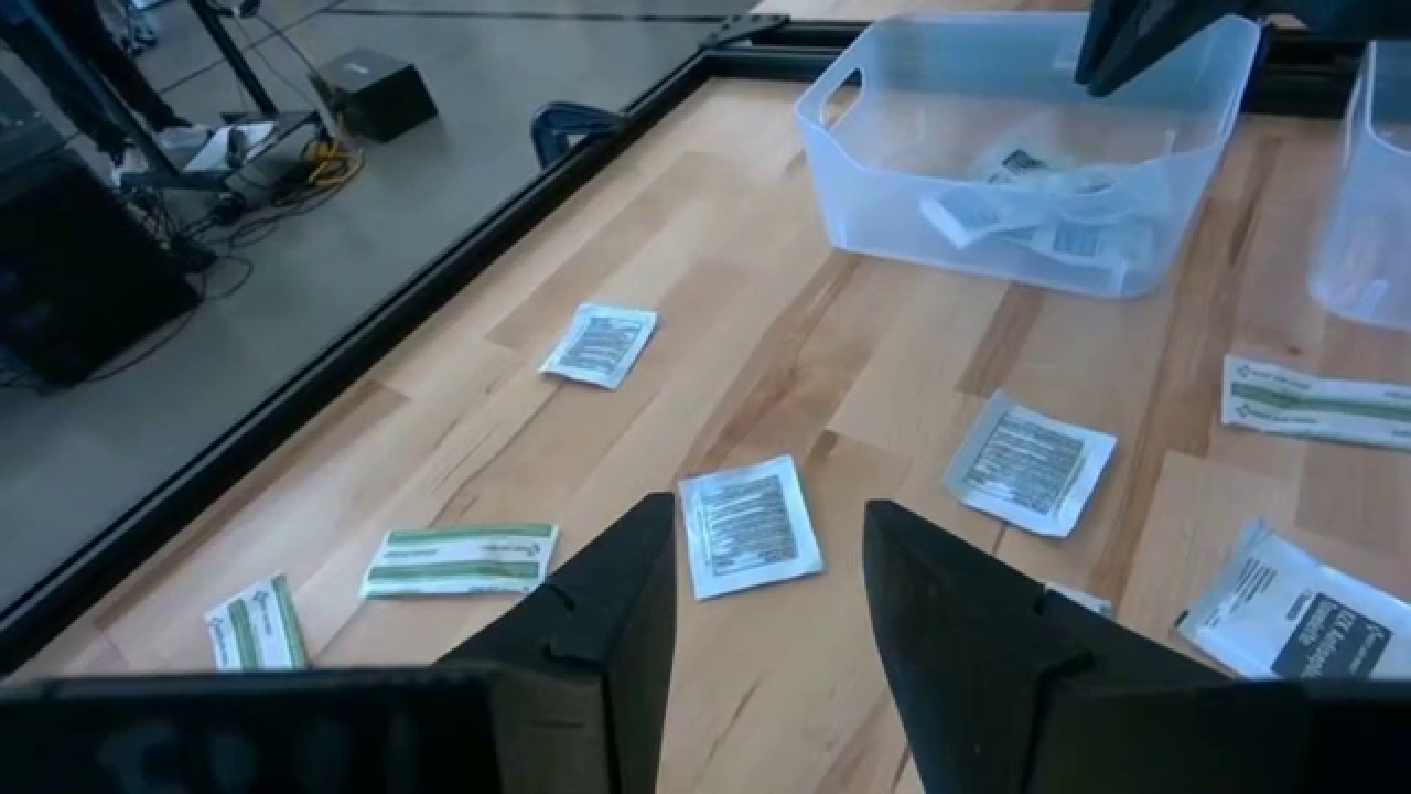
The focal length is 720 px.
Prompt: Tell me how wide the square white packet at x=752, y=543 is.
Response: 1.9 in

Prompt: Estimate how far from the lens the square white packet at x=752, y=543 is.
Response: 11.4 in

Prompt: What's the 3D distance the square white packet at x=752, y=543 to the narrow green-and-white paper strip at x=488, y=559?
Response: 4.6 in

